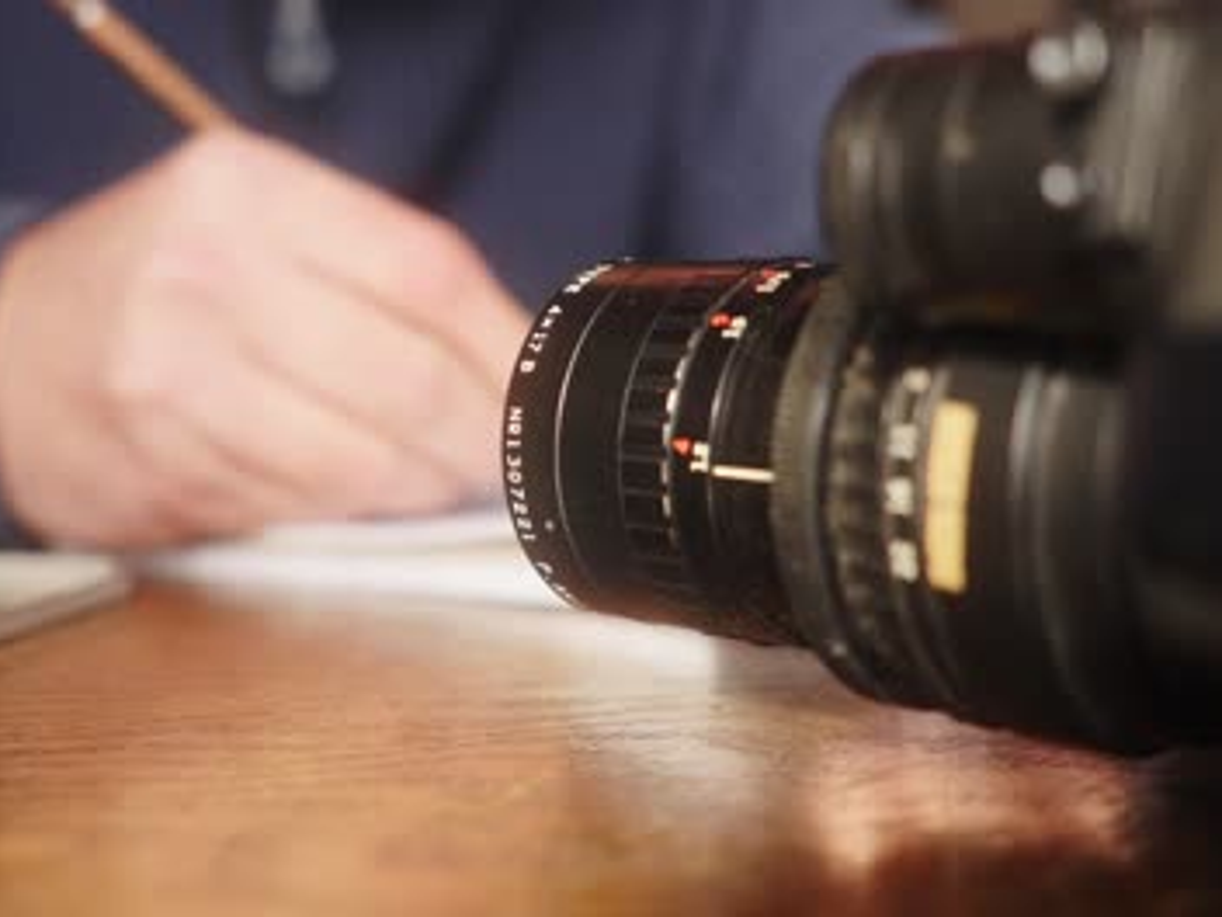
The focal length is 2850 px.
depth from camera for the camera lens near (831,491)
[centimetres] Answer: 48.6 cm.
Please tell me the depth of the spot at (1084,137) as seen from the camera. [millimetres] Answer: 438 mm.
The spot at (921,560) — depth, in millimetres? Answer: 475 mm.
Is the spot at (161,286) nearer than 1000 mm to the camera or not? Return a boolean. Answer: True
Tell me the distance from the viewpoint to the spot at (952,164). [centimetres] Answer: 45.1 cm.
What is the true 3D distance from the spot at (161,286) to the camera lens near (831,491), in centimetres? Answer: 23.0 cm.
